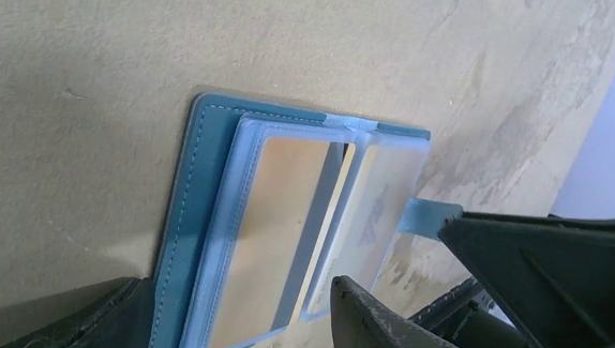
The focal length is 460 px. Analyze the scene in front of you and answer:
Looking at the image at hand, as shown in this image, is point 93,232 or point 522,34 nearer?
point 93,232

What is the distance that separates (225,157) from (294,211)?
50 mm

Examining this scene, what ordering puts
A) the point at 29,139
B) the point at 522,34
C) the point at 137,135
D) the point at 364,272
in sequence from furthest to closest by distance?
1. the point at 522,34
2. the point at 364,272
3. the point at 137,135
4. the point at 29,139

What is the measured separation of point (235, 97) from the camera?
0.473 ft

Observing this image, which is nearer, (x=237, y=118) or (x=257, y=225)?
(x=237, y=118)

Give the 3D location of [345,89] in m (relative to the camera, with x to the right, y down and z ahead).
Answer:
(0.014, -0.033, 0.188)

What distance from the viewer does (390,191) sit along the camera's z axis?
24.9 cm

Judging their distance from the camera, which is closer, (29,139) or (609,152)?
(29,139)

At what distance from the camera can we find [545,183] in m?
0.531

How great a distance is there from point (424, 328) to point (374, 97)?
0.257 m

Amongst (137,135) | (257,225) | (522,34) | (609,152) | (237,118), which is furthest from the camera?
(609,152)

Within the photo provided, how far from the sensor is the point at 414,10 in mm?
203

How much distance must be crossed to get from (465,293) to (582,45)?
0.780 feet

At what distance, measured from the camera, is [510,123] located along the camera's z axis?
1.179ft

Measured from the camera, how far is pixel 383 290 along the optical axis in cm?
30.6

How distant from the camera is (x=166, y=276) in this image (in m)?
0.150

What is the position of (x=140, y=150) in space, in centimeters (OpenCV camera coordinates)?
(-4.7, -0.7, 12.7)

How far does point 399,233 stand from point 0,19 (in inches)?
9.35

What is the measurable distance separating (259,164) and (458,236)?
11.4 centimetres

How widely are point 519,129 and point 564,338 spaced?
21.1cm

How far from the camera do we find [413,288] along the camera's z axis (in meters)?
0.347

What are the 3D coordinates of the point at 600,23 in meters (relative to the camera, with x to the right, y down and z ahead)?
(0.248, -0.127, 0.425)

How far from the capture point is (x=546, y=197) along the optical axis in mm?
571
